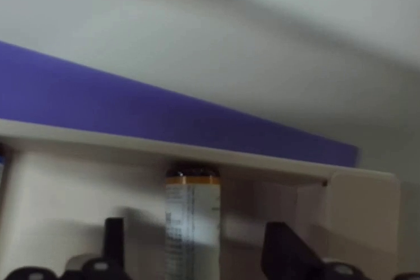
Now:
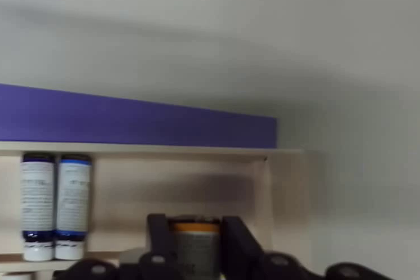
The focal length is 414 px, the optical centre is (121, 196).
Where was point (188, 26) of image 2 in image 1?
out of view
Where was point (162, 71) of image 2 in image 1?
[170, 18]
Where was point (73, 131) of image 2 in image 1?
out of view
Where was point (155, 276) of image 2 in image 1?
on the gripper
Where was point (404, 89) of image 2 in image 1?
out of view
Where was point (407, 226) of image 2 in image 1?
out of view
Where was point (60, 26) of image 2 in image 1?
out of view
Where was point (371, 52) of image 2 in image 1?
out of view
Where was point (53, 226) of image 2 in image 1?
out of view
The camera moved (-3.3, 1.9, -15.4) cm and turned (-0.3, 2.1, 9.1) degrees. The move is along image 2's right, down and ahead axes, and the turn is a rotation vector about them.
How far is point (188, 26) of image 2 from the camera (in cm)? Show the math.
Same point in image 1: out of view, so can't triangulate
Estimated depth ≈ 35.9 cm
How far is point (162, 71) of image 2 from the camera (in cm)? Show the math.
Same point in image 1: (170, 18)
Lens distortion: small
With the camera's turn undone = (170, 18) rotated by (0.3, -2.1, -9.1) degrees = (126, 12)
Shift in y = 12 - 71 = -59 px
Pixels from centre = 12 - 196 = -184 px
Depth = (focal length × move down - pixels from centre × move ahead) / shift = (414 × 1.9 - (-184) × (-15.4)) / (-59) = (786.6 - 2833.6) / (-59) = -2047 / (-59) = 34.7 cm
